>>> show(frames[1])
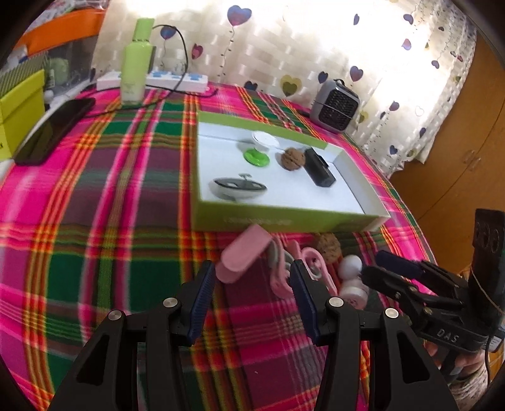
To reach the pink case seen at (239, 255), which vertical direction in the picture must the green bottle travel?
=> Down
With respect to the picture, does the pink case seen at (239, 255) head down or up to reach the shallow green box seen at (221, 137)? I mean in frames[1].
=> Up
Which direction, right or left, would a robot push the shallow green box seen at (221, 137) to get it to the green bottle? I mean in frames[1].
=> Left
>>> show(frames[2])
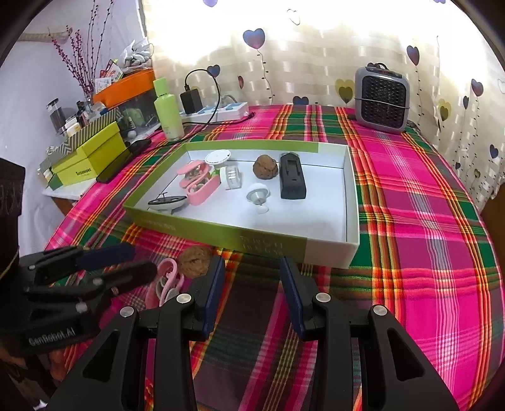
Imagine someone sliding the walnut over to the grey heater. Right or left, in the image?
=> Right
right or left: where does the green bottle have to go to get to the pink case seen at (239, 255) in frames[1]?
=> Right
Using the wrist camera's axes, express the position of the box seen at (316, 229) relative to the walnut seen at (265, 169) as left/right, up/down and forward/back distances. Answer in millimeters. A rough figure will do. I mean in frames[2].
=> Right 44 mm; down 65 mm; back 46 mm
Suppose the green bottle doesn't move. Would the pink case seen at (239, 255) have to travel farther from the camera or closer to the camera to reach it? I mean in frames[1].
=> Farther
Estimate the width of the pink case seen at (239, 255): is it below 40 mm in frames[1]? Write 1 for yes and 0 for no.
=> 1
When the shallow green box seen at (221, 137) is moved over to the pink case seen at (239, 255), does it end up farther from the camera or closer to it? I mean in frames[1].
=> Closer
